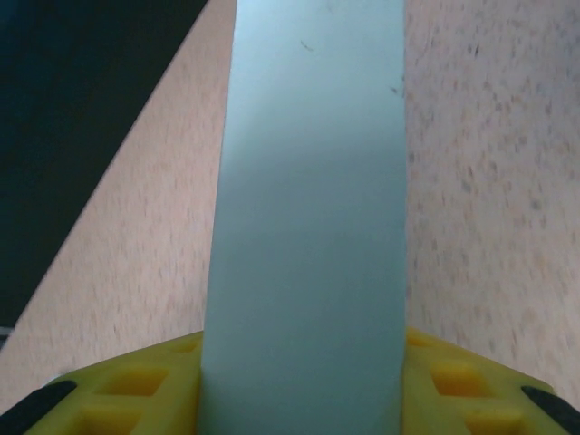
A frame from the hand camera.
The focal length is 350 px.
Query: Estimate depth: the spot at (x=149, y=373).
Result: From where the picture was taken, the spot at (x=149, y=373) is about 2.8 in away.
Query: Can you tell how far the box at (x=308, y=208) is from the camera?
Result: The distance between the lens and the box at (x=308, y=208) is 3.0 in.
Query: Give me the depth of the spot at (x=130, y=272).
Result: The spot at (x=130, y=272) lies at roughly 12.9 in from the camera.
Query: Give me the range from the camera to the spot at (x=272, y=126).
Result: The spot at (x=272, y=126) appears at a camera distance of 3.2 in.
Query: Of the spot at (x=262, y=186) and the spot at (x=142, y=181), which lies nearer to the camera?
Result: Between the spot at (x=262, y=186) and the spot at (x=142, y=181), the one closer to the camera is the spot at (x=262, y=186).
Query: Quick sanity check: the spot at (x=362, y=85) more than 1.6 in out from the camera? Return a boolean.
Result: True
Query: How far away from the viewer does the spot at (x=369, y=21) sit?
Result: The depth of the spot at (x=369, y=21) is 3.3 in.
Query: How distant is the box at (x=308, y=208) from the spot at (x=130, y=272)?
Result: The real-world distance between the spot at (x=130, y=272) and the box at (x=308, y=208) is approximately 11.7 in.
